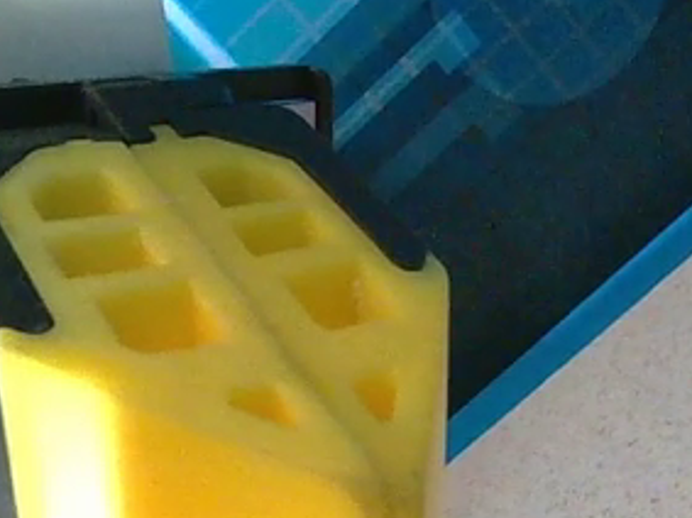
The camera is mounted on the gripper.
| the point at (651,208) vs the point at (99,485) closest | The point at (99,485) |
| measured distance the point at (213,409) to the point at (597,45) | 74.8 cm |
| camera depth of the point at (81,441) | 8.2 cm |
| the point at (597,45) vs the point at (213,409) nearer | The point at (213,409) |
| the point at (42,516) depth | 8.6 cm |
